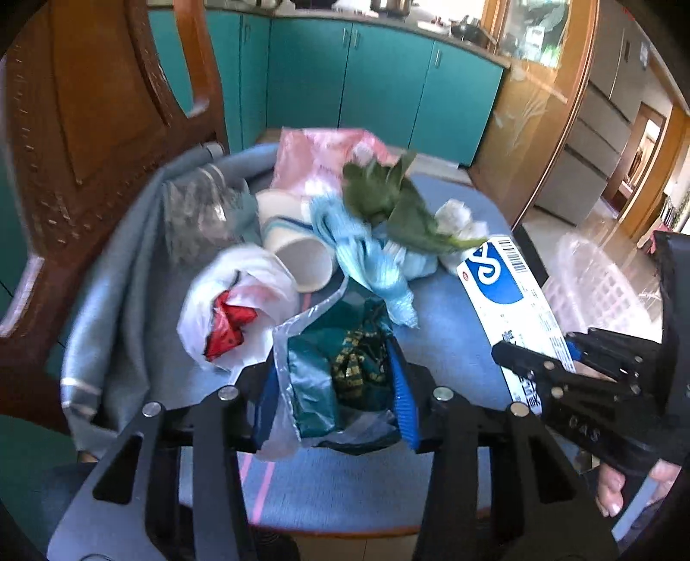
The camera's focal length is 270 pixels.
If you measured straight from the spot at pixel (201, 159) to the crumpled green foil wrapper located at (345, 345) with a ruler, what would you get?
Straight line: 24.0 centimetres.
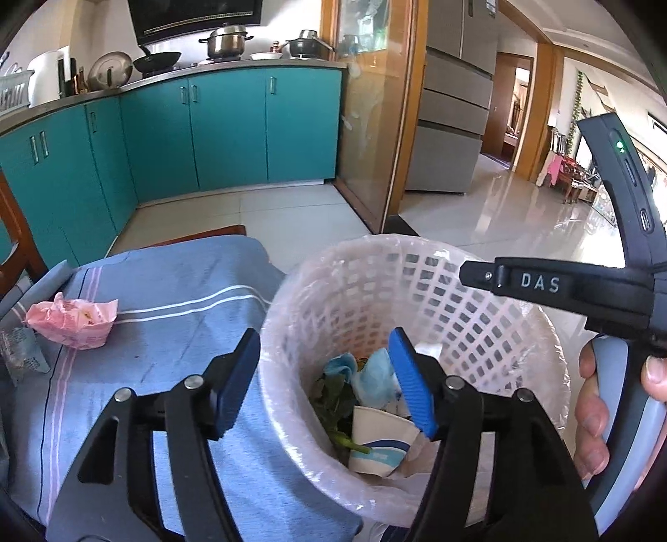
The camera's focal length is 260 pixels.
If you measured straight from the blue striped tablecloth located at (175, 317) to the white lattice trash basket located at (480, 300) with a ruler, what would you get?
Straight line: 34.1 centimetres.
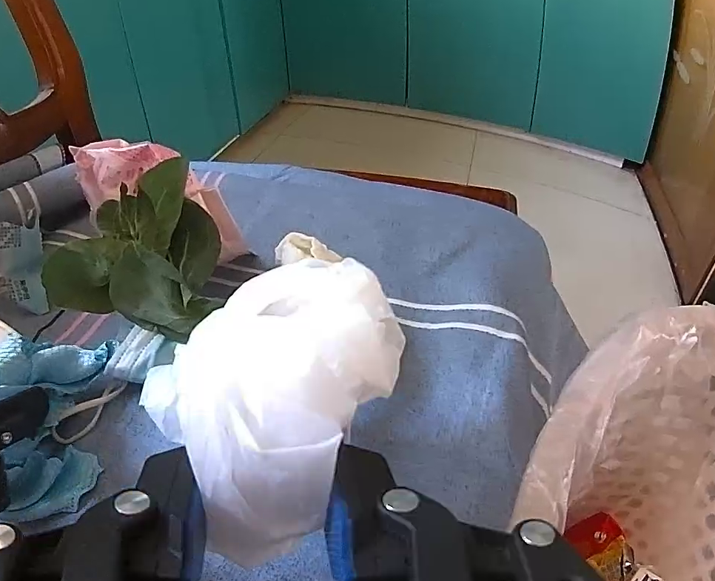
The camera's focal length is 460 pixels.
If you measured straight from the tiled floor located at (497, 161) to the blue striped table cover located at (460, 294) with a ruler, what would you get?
Straight line: 117.2 centimetres.
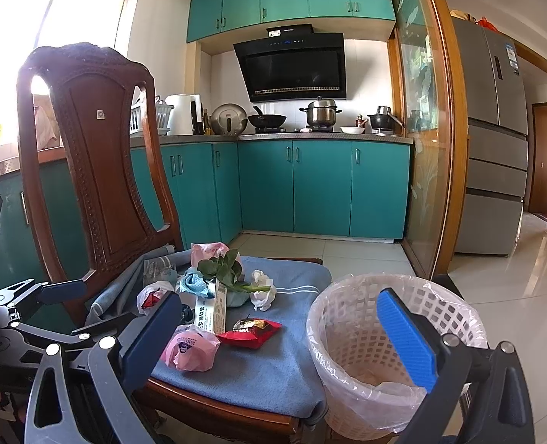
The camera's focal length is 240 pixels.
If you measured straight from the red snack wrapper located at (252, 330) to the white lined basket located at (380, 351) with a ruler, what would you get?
Straight line: 26.6 centimetres.
